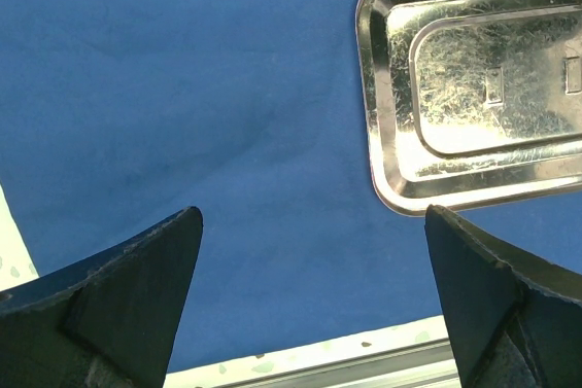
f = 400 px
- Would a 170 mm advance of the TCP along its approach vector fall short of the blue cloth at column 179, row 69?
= No
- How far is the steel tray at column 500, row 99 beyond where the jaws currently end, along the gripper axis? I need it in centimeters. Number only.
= 12.7
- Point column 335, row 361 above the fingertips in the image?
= No
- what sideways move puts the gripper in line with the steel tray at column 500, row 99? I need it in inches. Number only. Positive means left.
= -4.8
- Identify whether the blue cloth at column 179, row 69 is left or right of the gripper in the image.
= left
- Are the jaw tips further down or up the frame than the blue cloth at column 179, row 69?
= Down
